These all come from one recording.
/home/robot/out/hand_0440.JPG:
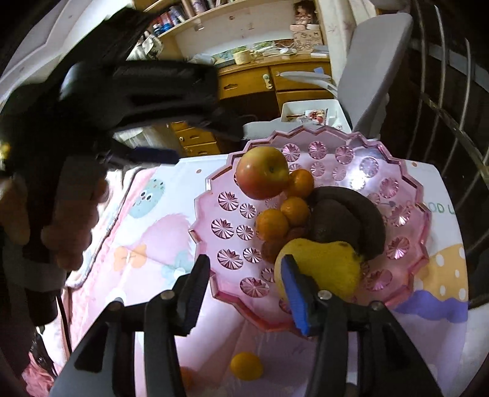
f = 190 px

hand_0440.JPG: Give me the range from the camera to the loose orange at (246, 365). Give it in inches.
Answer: 5.3
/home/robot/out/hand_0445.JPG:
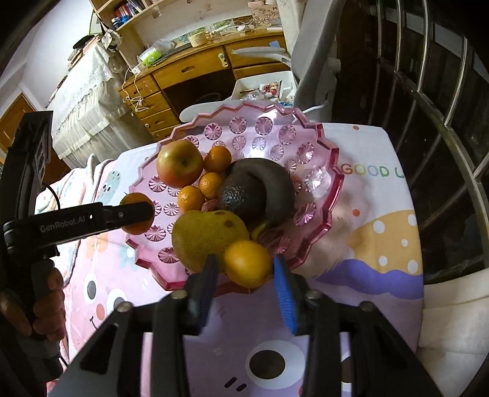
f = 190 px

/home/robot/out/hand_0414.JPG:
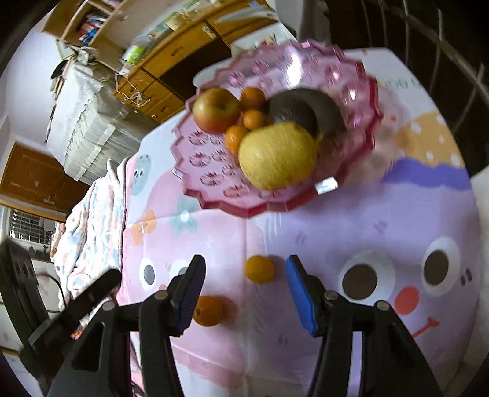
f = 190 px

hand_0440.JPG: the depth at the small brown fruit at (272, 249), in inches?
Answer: 7.8
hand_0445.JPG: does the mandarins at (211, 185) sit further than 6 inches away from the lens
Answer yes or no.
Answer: Yes
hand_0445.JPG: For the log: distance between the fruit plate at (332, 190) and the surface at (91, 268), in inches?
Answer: 17.5
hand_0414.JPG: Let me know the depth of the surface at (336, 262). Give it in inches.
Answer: 7.0
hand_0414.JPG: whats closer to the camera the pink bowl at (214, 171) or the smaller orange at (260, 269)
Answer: smaller orange
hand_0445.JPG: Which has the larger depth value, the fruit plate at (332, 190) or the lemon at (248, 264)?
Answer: fruit plate
